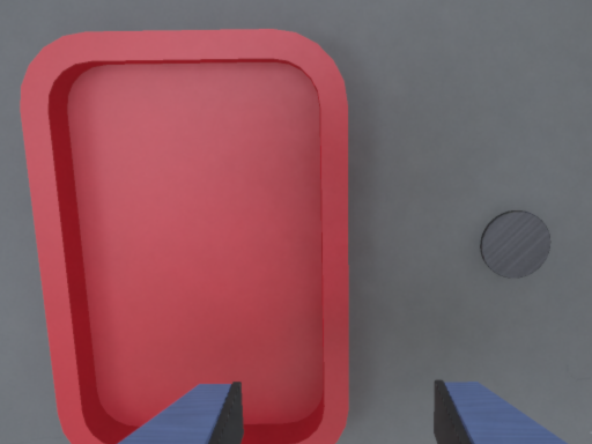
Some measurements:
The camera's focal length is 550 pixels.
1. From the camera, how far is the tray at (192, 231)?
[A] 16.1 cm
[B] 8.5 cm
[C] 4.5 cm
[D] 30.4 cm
A
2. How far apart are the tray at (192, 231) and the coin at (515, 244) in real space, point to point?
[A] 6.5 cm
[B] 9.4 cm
B
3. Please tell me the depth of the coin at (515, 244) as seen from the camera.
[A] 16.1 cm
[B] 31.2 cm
A
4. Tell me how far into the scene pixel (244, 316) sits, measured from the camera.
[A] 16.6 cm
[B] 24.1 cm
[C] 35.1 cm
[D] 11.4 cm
A
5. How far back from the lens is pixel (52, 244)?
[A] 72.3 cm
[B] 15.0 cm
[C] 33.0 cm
B
